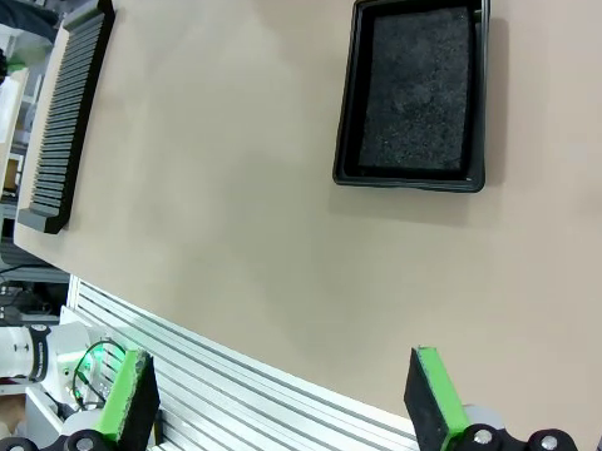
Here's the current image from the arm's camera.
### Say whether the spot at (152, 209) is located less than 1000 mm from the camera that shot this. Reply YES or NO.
YES

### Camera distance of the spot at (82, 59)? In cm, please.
79.7

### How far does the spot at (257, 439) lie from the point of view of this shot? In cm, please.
64.2

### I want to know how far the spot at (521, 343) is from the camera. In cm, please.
31.9

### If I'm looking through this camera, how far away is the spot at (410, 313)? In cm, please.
37.8

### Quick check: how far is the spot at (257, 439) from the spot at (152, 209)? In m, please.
0.384

